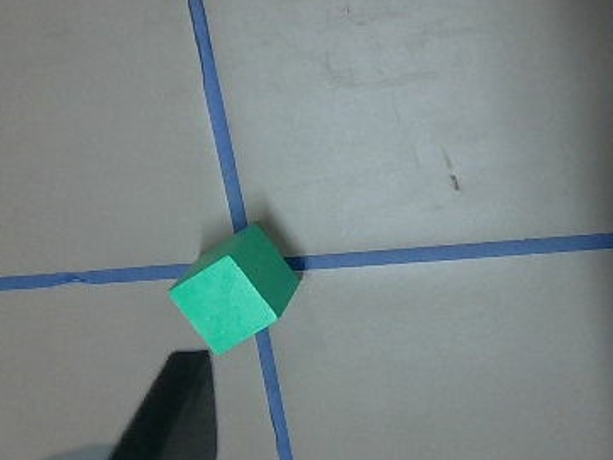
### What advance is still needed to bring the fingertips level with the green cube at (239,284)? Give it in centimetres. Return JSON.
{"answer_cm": 27.6}

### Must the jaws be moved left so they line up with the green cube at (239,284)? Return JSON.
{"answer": true}

